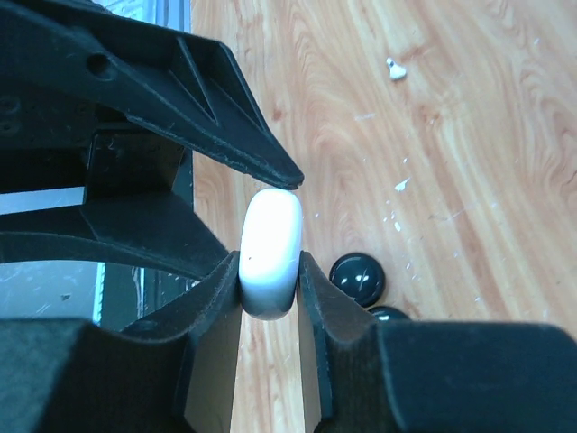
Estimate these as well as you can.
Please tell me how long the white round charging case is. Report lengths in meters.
0.045
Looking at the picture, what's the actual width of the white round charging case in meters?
0.019
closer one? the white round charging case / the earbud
white round charging case
